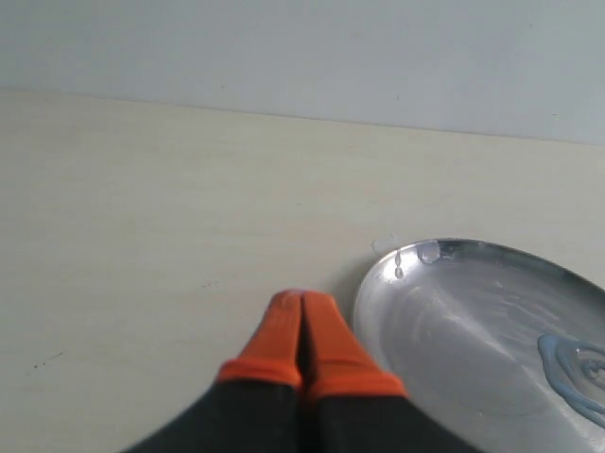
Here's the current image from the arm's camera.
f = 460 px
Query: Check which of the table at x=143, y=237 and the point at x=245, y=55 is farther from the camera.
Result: The point at x=245, y=55
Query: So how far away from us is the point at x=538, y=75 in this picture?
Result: Roughly 66.2 cm
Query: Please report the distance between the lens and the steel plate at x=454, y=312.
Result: Roughly 37.5 cm
